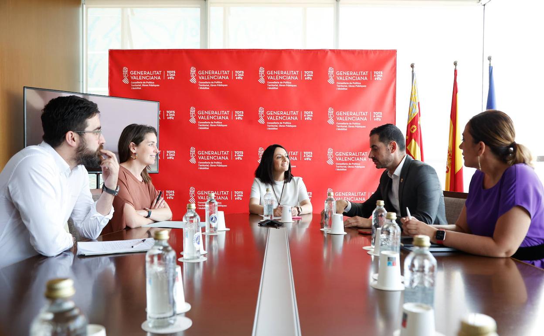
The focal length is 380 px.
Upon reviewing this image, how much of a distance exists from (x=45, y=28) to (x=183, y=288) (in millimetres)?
4103

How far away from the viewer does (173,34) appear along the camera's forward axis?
4.85 meters

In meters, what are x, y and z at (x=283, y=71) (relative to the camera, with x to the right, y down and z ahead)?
(0.14, -1.16, 4.60)

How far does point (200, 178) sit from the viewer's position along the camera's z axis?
4.59 metres

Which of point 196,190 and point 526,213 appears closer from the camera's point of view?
point 526,213

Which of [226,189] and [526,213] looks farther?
[226,189]

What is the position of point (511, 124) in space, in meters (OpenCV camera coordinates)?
(1.18, -0.22, 1.89)

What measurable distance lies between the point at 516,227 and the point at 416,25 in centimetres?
376

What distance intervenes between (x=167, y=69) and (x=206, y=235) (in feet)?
9.90

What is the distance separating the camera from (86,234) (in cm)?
210

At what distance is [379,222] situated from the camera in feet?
6.45

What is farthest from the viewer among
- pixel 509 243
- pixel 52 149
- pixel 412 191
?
pixel 412 191

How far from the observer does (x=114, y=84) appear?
4.61 meters

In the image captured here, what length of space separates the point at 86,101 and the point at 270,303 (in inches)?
64.1

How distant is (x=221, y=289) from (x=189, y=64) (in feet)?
12.6

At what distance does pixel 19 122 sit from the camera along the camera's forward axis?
12.3 ft

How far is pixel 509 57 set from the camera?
14.1 ft

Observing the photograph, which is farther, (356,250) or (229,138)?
(229,138)

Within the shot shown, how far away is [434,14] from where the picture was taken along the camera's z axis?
4734mm

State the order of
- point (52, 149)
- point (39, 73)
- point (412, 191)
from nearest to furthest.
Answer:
1. point (52, 149)
2. point (412, 191)
3. point (39, 73)

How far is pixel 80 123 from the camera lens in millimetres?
2027

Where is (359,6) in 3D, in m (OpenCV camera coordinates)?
(1.09, -2.02, 4.81)

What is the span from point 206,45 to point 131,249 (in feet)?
11.9
